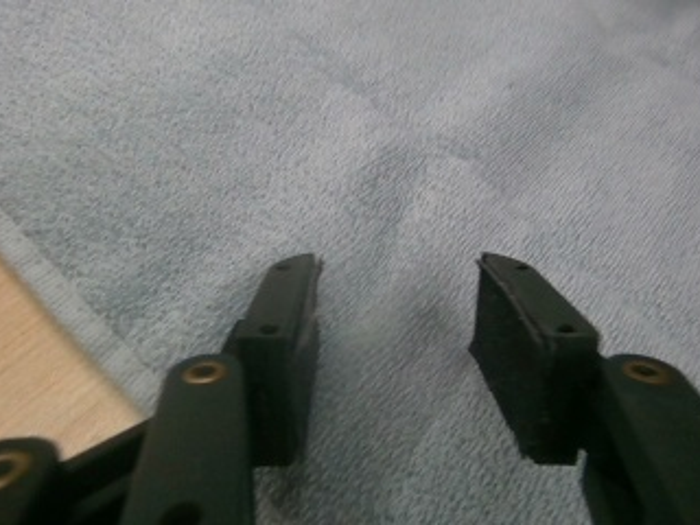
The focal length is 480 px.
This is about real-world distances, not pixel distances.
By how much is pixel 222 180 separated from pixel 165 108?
0.114ft

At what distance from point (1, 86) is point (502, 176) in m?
0.17

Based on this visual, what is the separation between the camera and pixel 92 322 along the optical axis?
10.2cm

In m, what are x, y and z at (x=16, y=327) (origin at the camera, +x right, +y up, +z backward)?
(-0.079, -0.015, -0.112)

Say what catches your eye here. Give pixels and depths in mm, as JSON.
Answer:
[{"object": "cloth", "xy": [436, 165], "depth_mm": 167}]

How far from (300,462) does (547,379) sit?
0.163 ft

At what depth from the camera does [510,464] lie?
0.10 m

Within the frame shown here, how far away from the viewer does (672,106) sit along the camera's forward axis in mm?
210

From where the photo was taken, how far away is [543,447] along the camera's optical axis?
77 millimetres

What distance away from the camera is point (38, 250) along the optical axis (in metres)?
0.12

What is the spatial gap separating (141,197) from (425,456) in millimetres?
103

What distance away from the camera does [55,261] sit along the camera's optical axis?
4.81 inches

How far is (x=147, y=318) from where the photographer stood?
3.95 inches

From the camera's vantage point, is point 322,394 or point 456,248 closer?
point 322,394

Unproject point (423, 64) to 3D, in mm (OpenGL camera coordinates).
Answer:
(30, 81, -193)

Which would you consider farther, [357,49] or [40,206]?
[357,49]

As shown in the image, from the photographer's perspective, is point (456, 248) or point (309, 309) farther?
point (456, 248)

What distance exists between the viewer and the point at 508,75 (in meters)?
0.20
